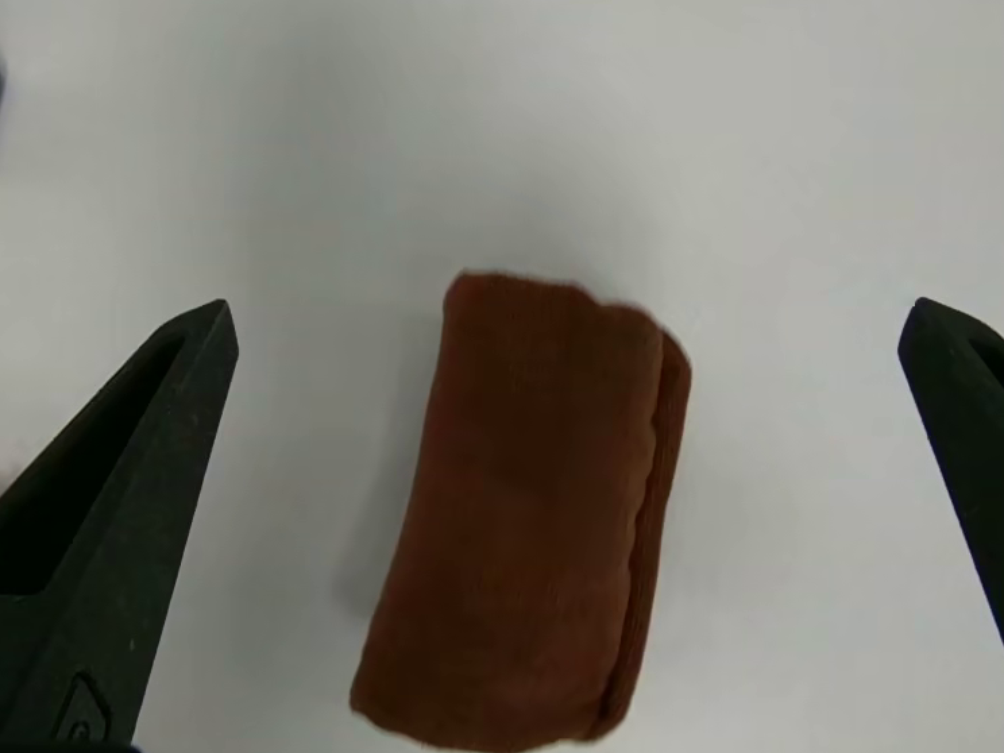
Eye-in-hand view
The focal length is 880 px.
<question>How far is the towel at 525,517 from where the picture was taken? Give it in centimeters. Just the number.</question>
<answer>22.6</answer>
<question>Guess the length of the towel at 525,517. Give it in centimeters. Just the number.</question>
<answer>12.5</answer>
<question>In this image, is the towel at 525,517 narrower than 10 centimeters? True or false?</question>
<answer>true</answer>
